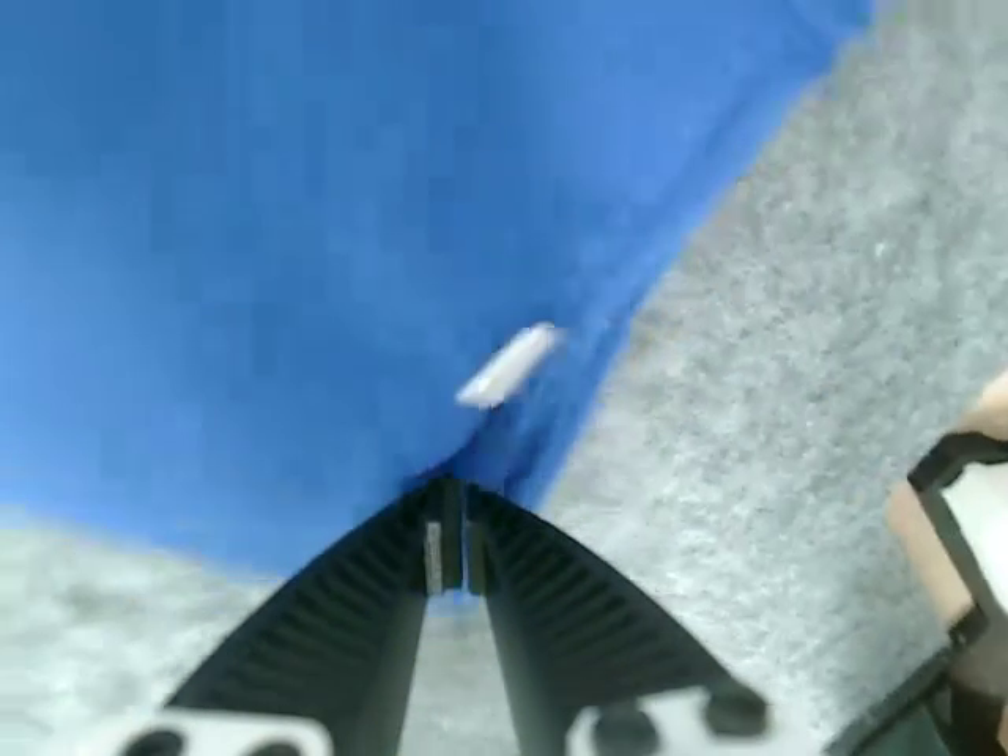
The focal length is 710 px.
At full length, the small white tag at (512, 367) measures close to 0.02m.
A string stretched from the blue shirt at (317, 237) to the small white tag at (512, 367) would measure 0.04m.
